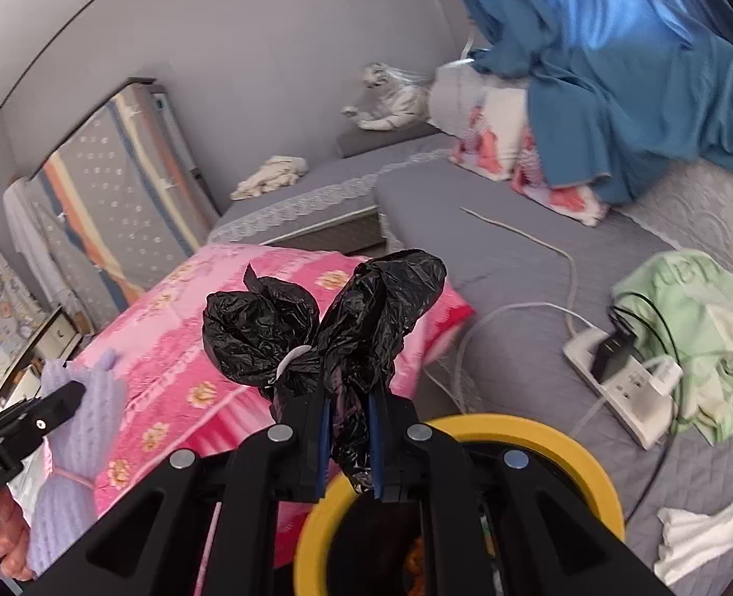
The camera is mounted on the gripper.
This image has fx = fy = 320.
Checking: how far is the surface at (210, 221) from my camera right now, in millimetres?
2018 millimetres
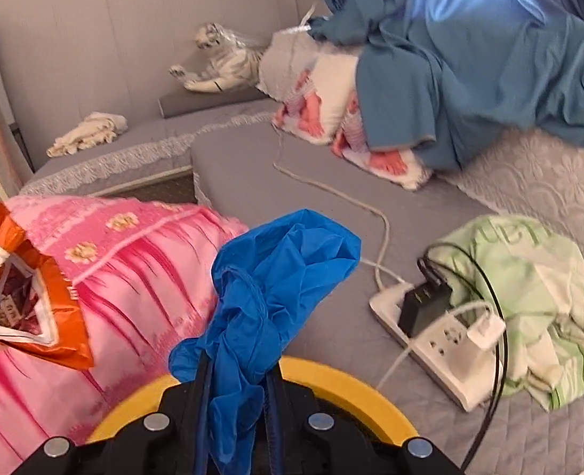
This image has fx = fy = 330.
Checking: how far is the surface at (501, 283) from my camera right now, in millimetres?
365 millimetres
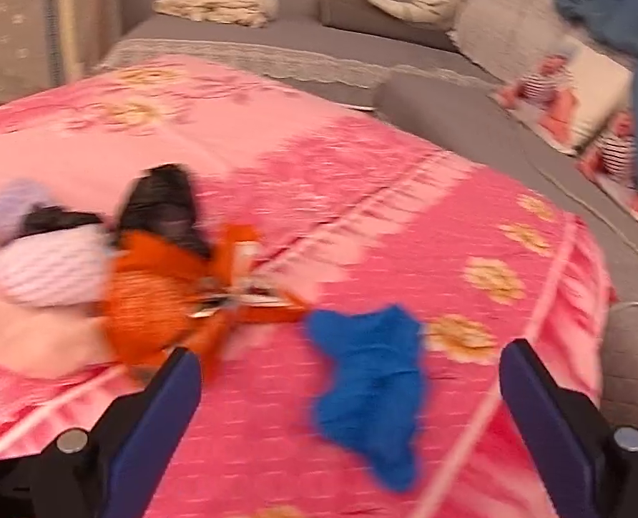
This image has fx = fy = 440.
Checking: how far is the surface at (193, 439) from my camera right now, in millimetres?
203 millimetres
